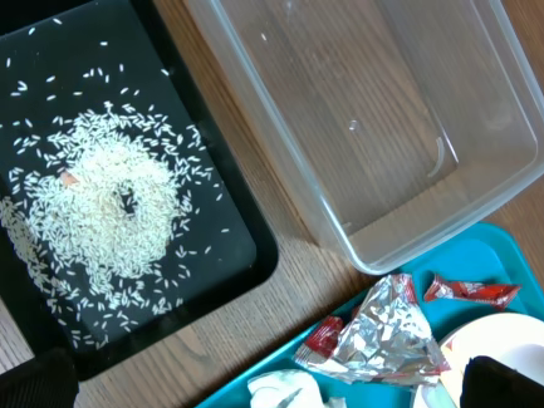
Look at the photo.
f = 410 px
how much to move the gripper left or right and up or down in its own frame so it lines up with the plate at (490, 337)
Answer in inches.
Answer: 7.9 in to the right / 7.1 in down.
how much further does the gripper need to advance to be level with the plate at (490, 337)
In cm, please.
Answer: Roughly 21.8 cm.
